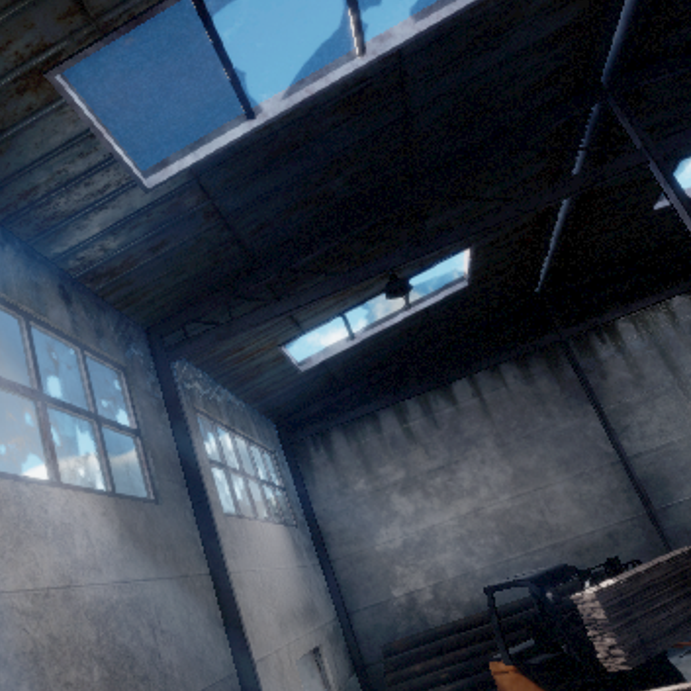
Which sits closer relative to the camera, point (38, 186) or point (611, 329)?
point (38, 186)

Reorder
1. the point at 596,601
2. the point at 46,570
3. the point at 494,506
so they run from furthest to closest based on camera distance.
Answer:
1. the point at 494,506
2. the point at 596,601
3. the point at 46,570

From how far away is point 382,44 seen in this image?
7.41 m

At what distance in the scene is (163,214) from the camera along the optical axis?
793cm

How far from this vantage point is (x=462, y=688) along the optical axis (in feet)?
42.2

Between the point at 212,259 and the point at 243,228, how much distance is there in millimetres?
720

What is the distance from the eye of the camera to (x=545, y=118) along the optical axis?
33.1 feet

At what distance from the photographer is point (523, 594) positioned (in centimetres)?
1541

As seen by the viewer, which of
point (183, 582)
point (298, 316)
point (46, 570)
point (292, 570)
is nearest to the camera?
point (46, 570)

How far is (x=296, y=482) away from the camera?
1695 centimetres

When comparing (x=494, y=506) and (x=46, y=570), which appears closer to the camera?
(x=46, y=570)

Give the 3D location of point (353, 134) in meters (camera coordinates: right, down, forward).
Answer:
(0.05, -2.73, 8.38)

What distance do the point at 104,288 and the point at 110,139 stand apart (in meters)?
2.65

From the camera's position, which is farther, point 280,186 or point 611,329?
point 611,329

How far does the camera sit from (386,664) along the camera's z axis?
13.8 meters

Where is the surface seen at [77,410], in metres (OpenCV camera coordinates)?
(-3.11, 0.75, 6.91)

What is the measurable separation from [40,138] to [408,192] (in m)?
5.63

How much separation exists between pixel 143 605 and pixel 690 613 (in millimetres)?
7339

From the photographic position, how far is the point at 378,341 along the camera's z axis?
15.6 m

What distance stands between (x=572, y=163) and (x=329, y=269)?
15.9 ft

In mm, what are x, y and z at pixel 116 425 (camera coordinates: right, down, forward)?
(-2962, 1041, 7742)

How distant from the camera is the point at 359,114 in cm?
811

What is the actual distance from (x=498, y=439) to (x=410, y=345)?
3343 mm
